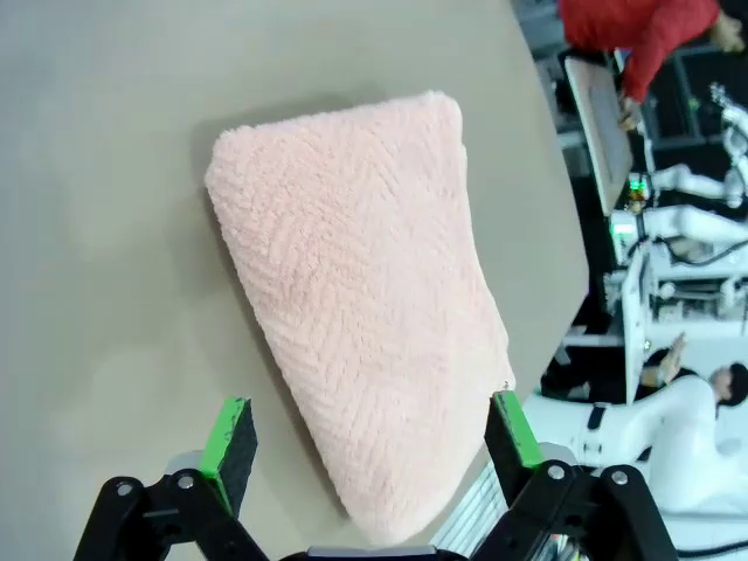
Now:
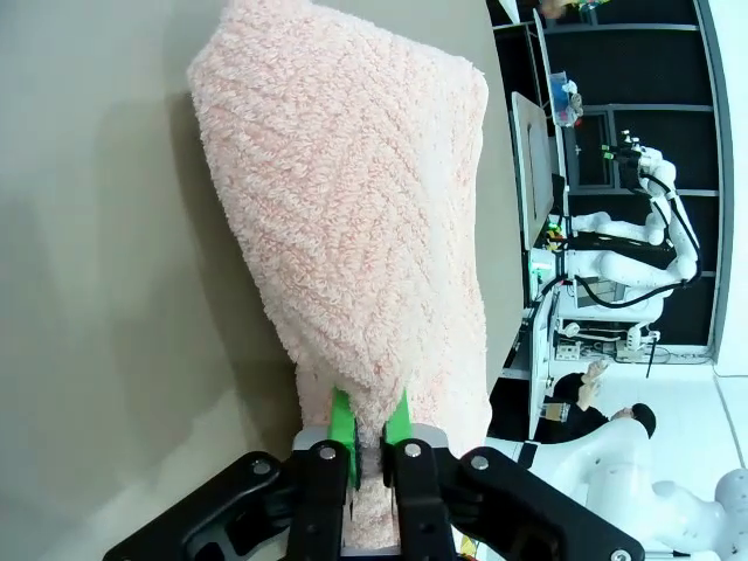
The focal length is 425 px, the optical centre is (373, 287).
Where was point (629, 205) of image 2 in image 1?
[709, 155]
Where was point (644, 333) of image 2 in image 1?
[736, 289]
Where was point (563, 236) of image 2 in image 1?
[645, 195]
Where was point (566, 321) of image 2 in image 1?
[661, 283]
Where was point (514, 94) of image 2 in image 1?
[568, 60]
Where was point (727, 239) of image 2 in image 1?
out of view
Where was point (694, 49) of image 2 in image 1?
out of view
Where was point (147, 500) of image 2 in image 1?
hidden
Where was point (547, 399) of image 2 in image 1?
[644, 364]
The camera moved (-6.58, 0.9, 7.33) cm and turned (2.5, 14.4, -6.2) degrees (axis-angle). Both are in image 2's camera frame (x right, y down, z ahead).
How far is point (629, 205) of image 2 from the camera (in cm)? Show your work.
Match in image 1: (709, 155)
Lens distortion: too large to triangulate
Estimated depth ≈ 359.5 cm
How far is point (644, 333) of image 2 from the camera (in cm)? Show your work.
Match in image 1: (736, 289)
Lens distortion: too large to triangulate
Estimated depth ≈ 230.8 cm
